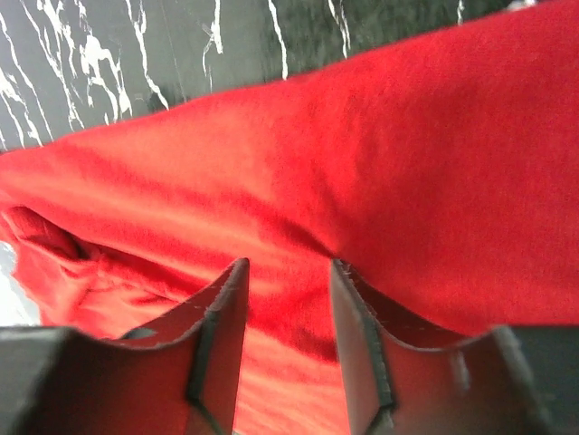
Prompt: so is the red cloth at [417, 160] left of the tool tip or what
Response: no

